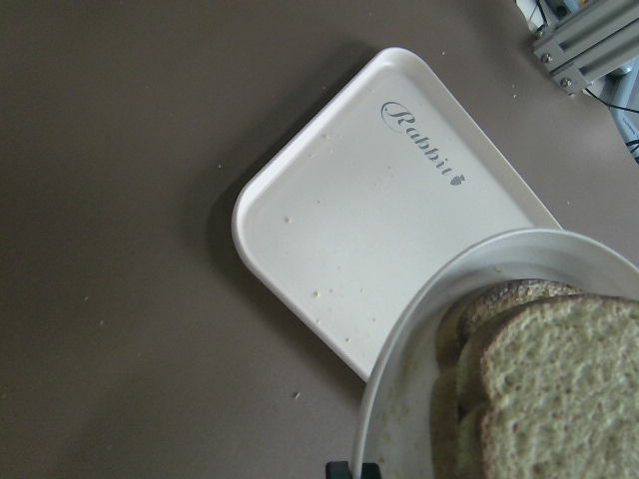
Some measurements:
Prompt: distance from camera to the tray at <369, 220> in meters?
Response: 0.308

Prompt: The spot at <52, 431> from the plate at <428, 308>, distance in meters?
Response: 0.167

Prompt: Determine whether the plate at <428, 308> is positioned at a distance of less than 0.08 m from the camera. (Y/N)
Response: N

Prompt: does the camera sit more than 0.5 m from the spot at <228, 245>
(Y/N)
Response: N

